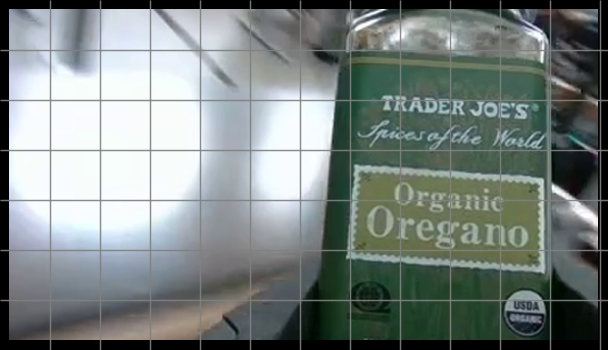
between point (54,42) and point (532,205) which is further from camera Point (54,42)
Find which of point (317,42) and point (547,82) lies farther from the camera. Point (317,42)
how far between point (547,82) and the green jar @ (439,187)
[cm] Approx. 3.1 cm
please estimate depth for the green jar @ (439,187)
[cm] Approx. 8.5 cm
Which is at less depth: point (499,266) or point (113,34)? Point (499,266)
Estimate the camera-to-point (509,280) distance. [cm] Approx. 7.9 cm
